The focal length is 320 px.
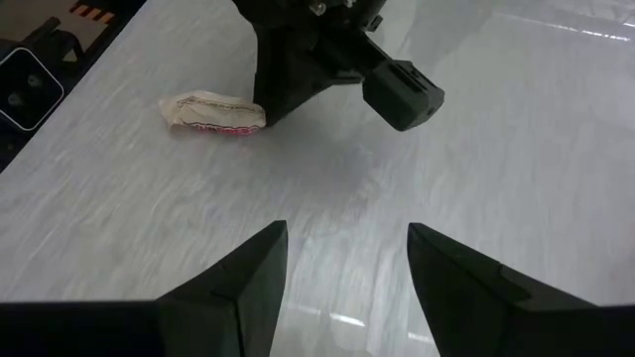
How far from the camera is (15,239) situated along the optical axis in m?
0.19

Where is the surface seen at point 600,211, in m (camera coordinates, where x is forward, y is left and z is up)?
(0.249, -0.219, -0.025)

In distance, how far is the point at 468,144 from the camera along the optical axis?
265mm

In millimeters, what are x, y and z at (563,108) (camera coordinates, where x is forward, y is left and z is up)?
(299, -229, 67)

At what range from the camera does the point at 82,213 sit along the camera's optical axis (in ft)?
0.66

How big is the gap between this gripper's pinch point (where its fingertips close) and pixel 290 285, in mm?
102

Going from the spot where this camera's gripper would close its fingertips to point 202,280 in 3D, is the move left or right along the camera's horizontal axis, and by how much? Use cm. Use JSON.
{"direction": "left", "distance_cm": 3.4}

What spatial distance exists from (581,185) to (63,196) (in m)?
0.38

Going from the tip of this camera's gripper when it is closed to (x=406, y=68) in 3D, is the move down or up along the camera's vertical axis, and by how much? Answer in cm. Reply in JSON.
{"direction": "up", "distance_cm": 8.1}

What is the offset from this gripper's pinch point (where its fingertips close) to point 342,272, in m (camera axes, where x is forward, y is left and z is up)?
(0.094, -0.004, -0.040)

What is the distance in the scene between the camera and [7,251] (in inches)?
7.30

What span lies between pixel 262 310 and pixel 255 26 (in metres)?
0.18

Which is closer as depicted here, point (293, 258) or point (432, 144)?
point (293, 258)

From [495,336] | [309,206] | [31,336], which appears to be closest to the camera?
[31,336]

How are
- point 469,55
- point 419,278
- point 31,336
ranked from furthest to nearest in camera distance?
1. point 469,55
2. point 419,278
3. point 31,336

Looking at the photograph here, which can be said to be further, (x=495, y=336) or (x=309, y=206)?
(x=309, y=206)

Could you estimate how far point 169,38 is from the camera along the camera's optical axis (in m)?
0.28

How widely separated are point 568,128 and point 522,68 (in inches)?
2.95

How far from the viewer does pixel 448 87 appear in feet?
0.96

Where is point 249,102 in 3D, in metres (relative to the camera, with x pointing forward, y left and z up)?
(0.233, 0.050, 0.056)

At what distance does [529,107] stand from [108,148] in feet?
1.15

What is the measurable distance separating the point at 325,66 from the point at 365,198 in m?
0.09

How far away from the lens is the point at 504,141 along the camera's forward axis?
271 millimetres

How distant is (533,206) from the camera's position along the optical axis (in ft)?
0.80

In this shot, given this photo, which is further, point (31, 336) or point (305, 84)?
point (305, 84)

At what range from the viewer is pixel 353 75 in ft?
0.63
